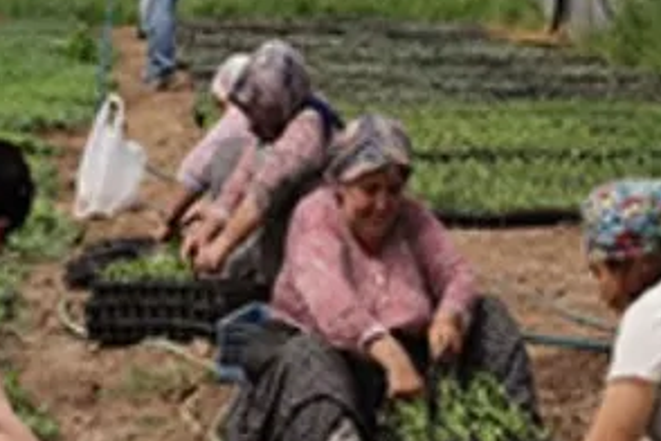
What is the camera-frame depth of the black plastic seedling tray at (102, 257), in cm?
850.0
